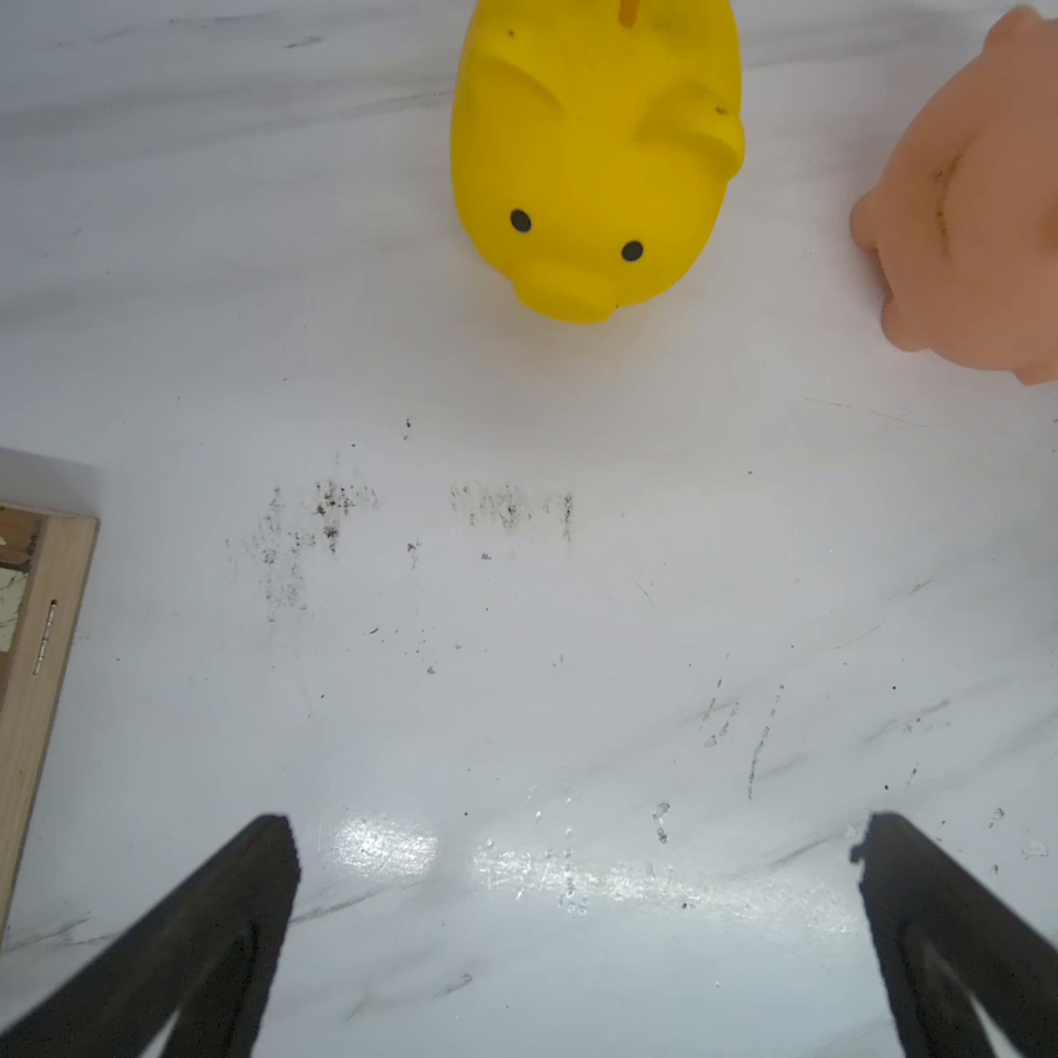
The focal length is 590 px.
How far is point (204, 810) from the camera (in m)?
0.23
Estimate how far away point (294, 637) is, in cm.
23.8
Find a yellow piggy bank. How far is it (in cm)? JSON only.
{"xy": [594, 155], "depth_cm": 17.0}
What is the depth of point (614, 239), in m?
0.19
